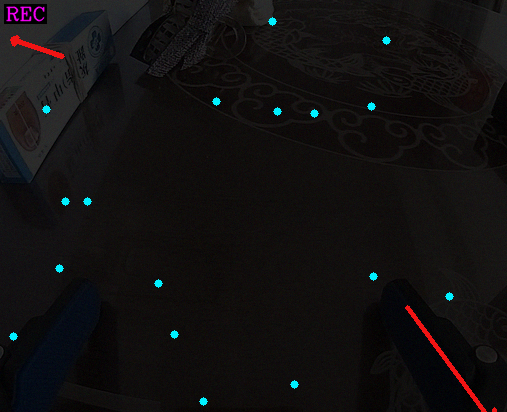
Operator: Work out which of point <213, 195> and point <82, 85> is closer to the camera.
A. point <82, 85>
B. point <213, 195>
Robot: B
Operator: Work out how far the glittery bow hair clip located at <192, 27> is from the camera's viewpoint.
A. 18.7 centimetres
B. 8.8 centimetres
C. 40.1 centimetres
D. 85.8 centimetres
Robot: A
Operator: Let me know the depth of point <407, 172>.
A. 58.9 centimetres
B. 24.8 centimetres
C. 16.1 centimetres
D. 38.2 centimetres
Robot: C
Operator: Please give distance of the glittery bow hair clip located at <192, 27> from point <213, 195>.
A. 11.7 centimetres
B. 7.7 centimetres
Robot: A
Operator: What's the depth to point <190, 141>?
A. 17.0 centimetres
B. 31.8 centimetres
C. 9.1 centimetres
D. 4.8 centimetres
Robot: A
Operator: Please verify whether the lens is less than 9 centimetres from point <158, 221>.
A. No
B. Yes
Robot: A
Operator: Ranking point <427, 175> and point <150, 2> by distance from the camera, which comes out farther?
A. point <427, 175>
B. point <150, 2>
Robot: B
